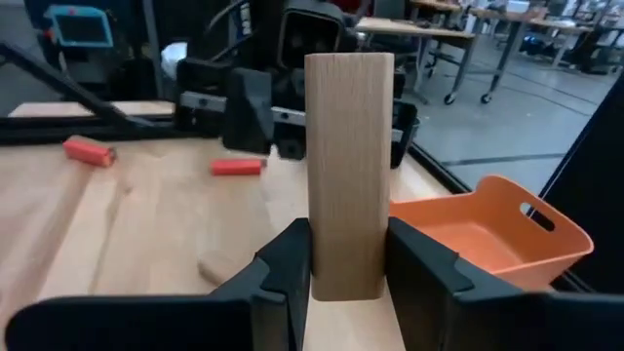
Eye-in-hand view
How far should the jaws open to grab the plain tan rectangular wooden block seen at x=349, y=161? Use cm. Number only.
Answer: 2.4
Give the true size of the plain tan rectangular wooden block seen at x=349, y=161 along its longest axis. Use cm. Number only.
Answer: 7.5
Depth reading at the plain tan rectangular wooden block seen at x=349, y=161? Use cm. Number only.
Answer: 9.3
